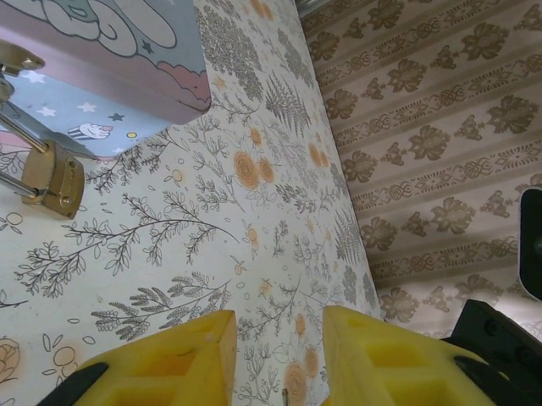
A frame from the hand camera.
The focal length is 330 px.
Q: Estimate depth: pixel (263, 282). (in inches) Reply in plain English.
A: Pixel (263, 282) has a depth from the camera of 11.6 in.
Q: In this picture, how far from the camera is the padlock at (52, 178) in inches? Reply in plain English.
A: The distance from the camera to the padlock at (52, 178) is 5.5 in.
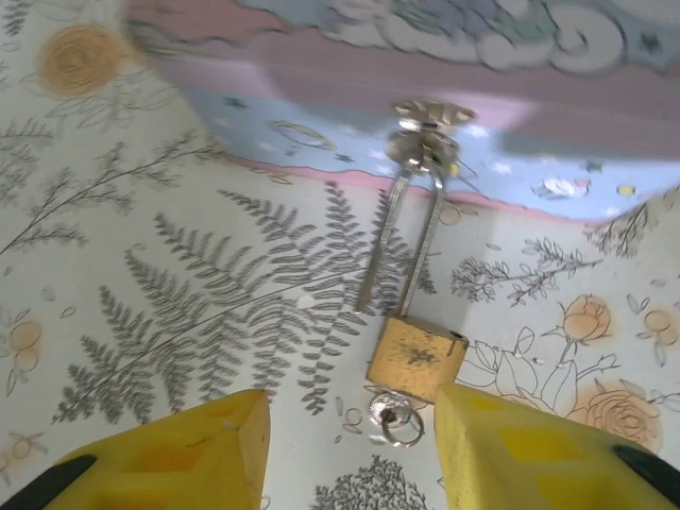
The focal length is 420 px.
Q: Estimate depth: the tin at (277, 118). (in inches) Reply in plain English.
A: The tin at (277, 118) has a depth from the camera of 5.3 in.
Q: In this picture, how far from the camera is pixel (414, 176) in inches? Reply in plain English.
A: The distance from the camera to pixel (414, 176) is 6.2 in.
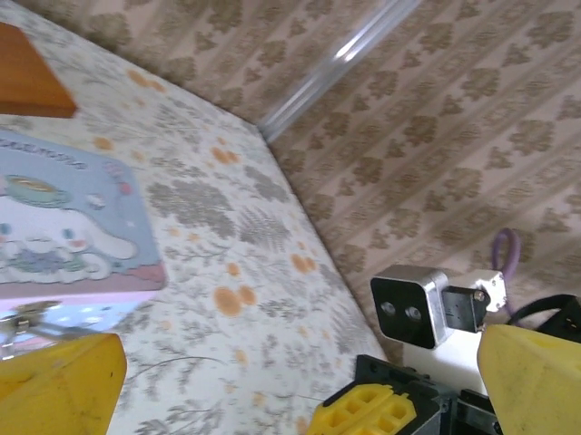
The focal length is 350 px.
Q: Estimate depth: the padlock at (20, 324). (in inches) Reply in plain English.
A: The padlock at (20, 324) has a depth from the camera of 8.1 in.
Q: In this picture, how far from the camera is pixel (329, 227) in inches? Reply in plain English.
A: The distance from the camera to pixel (329, 227) is 31.9 in.
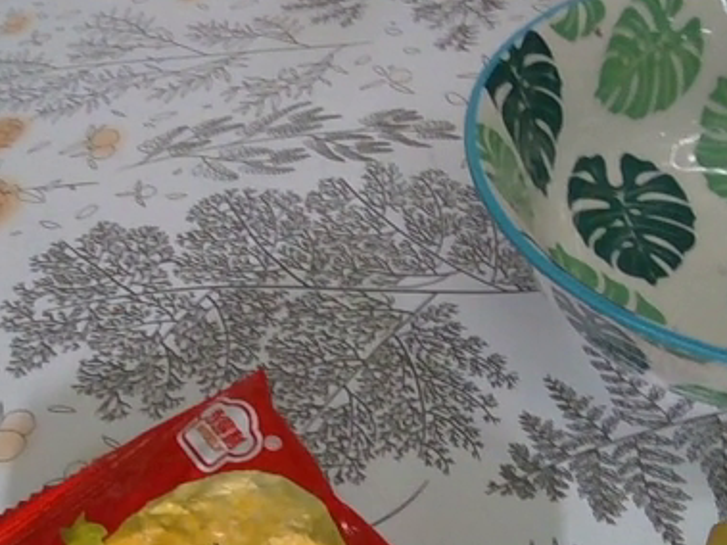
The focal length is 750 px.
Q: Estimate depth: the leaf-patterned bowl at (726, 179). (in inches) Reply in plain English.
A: The leaf-patterned bowl at (726, 179) has a depth from the camera of 8.0 in.
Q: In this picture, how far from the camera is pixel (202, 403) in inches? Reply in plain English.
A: The distance from the camera to pixel (202, 403) is 6.7 in.
